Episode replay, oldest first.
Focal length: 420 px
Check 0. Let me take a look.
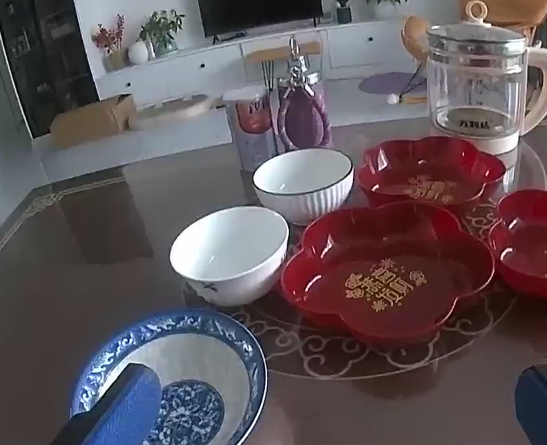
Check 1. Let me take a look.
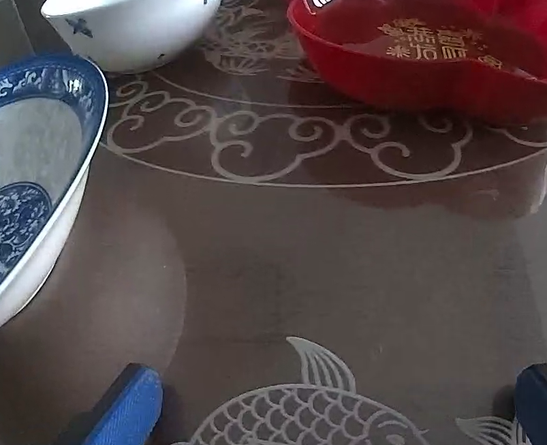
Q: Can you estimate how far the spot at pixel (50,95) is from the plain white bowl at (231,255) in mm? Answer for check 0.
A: 3421 mm
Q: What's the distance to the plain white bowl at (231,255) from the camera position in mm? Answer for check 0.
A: 428 mm
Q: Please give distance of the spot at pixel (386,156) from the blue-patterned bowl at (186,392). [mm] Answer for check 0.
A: 384 mm
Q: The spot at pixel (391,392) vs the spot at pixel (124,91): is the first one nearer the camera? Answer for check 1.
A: yes
